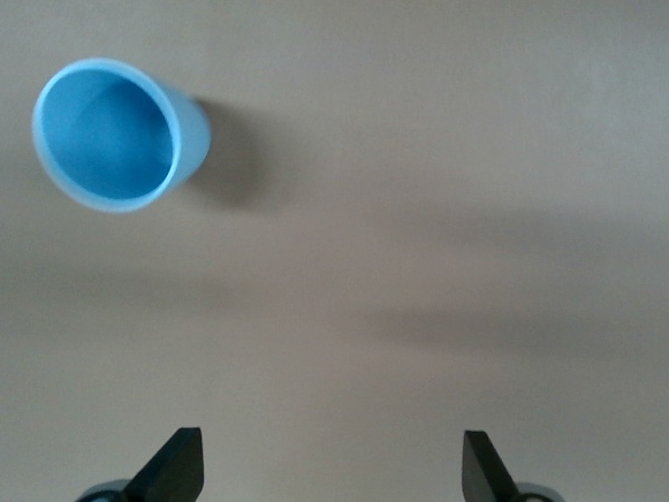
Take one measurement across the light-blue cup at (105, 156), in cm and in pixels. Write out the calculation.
Actual size ~ 8.7 cm
Endpoints: (82, 202), (148, 74)
Size in the image = sqrt((148 - 82)**2 + (202 - 74)**2) = 144 px
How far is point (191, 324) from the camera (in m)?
0.397
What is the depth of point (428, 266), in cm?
38.8
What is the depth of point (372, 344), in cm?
41.1
